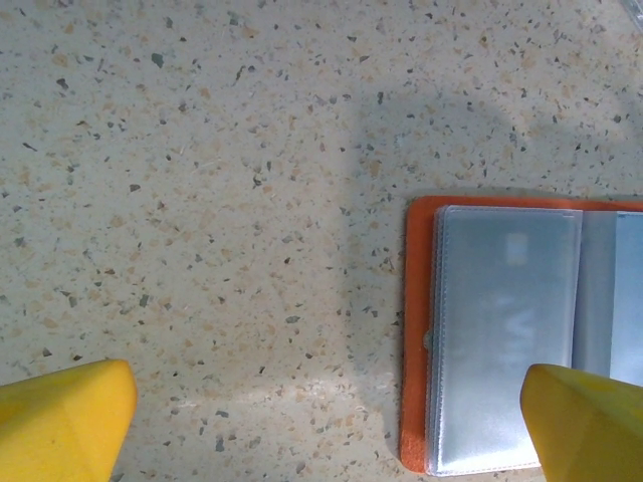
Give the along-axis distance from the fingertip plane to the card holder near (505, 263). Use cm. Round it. Approx. 5 centimetres
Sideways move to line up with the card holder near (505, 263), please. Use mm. Right: 63 millimetres
